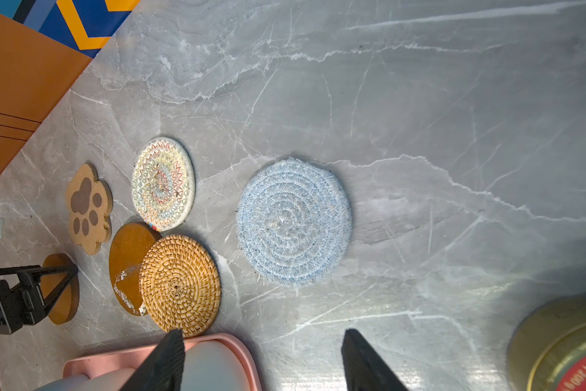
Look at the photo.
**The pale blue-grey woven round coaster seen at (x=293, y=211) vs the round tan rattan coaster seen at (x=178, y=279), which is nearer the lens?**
the pale blue-grey woven round coaster

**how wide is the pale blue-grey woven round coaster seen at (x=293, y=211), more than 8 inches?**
no

